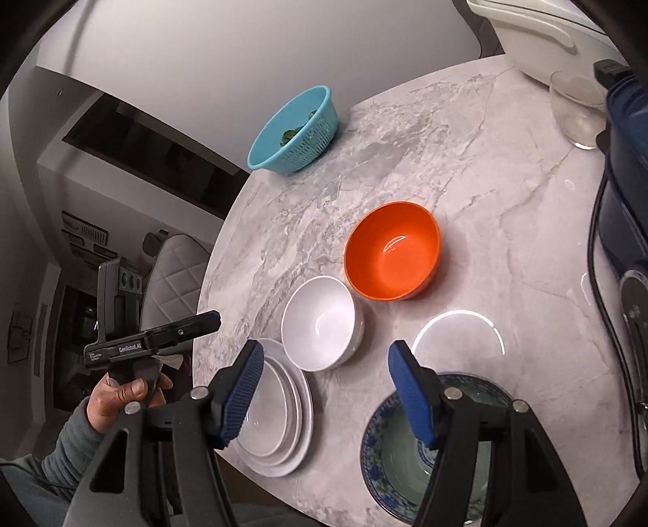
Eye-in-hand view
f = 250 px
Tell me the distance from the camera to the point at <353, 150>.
Close to 41.6 cm.
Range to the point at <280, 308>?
The camera is 39.8 cm from the point at <280, 308>.
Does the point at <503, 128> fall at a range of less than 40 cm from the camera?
yes
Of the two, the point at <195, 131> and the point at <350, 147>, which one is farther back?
The point at <195, 131> is the more distant one.
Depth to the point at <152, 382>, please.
Depth: 20.5 cm.
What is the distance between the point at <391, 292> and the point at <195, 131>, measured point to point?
About 126.2 cm apart.
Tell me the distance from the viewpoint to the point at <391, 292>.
Roughly 26.2 cm from the viewpoint.
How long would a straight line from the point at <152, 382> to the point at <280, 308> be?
roughly 23.4 cm
